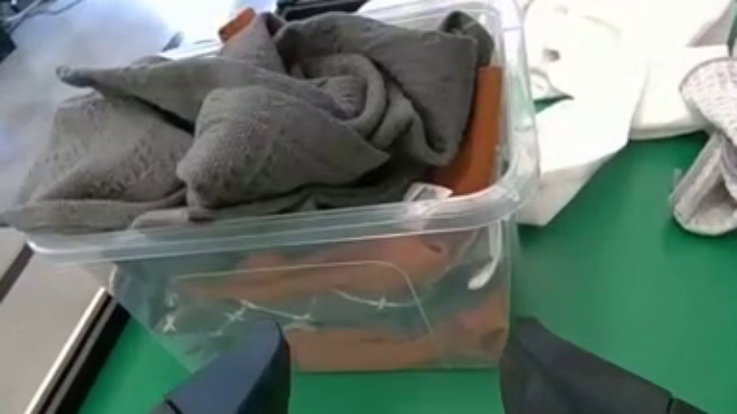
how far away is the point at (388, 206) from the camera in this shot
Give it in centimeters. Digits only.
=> 26.7
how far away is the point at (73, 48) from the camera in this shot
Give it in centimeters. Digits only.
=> 307.1
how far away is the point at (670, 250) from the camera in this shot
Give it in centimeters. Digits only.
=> 39.7
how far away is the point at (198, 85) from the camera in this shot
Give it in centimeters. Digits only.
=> 28.3
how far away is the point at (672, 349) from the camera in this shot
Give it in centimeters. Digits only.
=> 34.9
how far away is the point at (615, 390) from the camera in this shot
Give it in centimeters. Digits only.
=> 7.6
